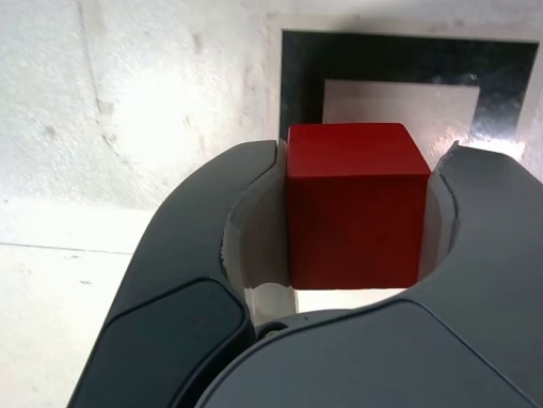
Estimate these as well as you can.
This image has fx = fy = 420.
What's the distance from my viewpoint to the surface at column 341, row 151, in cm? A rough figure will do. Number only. 12
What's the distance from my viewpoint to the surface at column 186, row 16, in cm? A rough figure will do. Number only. 16
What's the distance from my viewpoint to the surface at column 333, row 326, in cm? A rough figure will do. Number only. 6
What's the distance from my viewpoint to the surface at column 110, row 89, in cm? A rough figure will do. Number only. 18
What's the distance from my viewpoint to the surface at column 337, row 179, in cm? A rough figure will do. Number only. 11
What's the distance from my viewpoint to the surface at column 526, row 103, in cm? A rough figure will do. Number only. 16
